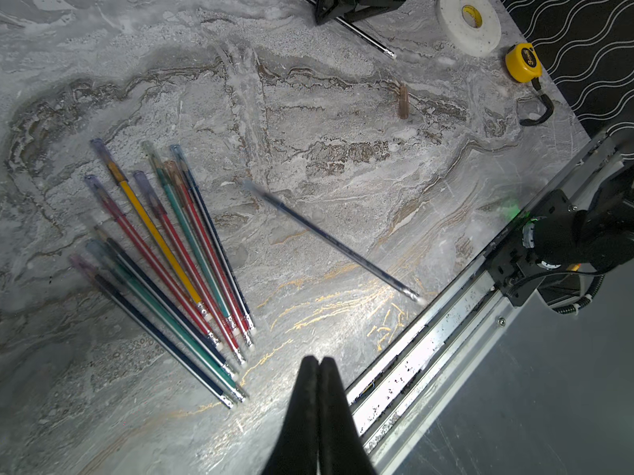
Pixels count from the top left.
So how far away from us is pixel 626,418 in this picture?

14.6 in

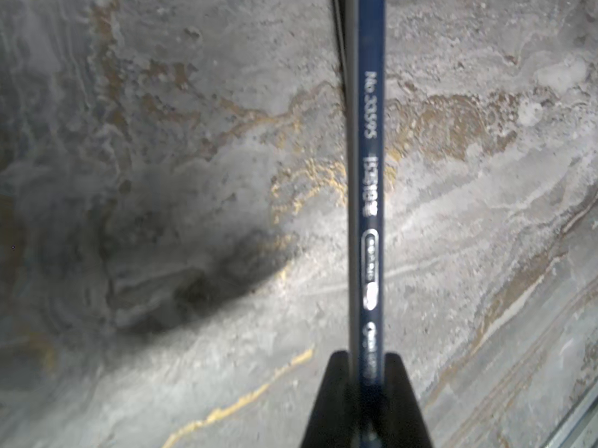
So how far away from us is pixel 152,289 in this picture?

4.8 in

